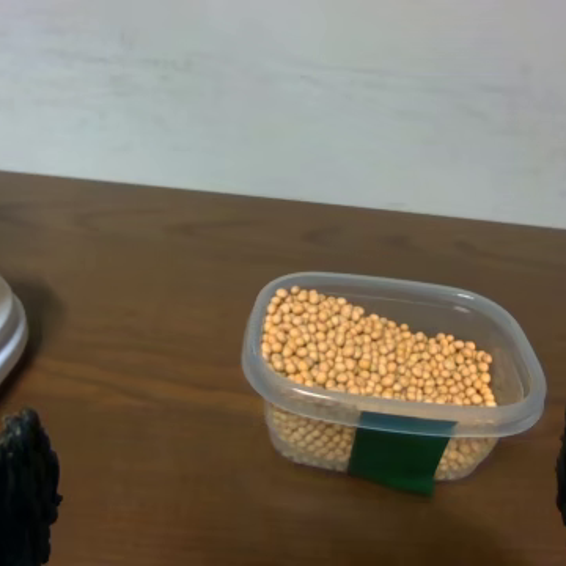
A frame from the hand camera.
Query: Would the green tape strip get closer to the centre if the camera's view shifted left?
Result: No.
Query: Trimming one side off the image so that the green tape strip is cut out, which side goes, the right or left?
Result: Right.
